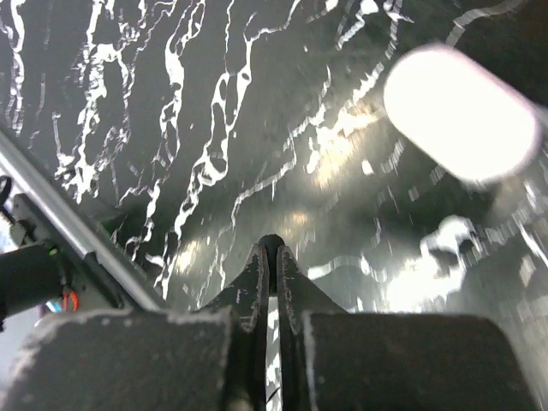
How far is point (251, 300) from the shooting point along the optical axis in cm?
8.6

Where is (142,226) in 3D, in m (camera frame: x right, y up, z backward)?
(-0.119, -0.015, -0.294)

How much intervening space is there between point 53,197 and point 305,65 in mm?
320

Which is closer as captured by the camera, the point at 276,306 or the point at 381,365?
the point at 381,365

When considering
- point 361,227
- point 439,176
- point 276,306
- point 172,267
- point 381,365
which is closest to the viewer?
point 381,365

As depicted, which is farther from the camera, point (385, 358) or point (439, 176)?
point (439, 176)

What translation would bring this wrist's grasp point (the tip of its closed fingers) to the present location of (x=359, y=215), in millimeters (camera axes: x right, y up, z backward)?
(49, 16, -45)

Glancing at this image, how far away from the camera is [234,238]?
0.802 feet

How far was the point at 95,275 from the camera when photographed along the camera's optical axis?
338mm

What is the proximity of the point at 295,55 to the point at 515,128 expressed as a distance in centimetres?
12.0

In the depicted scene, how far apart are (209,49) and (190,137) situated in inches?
2.44

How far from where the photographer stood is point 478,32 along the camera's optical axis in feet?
0.49

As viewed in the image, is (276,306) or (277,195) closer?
(276,306)

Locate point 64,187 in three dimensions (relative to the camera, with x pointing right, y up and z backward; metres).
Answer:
(-0.222, 0.023, -0.347)

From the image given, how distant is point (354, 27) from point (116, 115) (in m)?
0.21

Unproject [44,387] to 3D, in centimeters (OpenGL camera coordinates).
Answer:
(-2.1, -1.6, -3.0)

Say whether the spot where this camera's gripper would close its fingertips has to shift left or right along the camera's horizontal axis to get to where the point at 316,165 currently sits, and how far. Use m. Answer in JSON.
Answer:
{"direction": "right", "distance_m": 0.025}

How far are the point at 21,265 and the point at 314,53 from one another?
1.089 feet

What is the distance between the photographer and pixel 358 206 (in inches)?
7.60

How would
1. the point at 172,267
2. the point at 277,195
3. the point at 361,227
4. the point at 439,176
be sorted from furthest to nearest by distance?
the point at 172,267
the point at 277,195
the point at 361,227
the point at 439,176

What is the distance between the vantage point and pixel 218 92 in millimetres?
227

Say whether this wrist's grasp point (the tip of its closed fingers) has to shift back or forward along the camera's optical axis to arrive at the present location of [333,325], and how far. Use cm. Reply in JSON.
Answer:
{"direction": "back", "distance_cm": 11.6}

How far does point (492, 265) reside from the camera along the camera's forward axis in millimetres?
164

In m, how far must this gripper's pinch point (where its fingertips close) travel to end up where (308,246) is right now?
0.07

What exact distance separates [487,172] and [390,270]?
73 mm

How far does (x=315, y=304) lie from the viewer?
8.3 cm

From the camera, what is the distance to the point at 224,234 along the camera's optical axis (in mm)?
248
